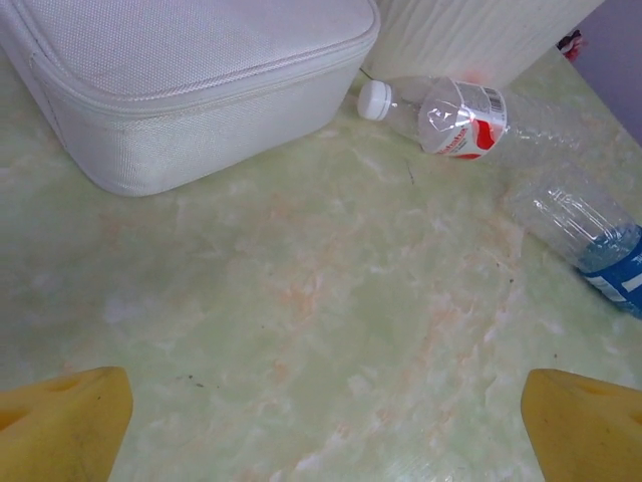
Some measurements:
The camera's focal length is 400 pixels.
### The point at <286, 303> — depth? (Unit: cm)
27.7 centimeters

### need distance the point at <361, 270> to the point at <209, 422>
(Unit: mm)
149 millimeters

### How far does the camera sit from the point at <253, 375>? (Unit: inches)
9.9 inches

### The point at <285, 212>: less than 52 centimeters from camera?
yes

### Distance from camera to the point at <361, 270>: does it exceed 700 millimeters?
no

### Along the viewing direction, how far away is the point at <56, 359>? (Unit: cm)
22.1 centimeters

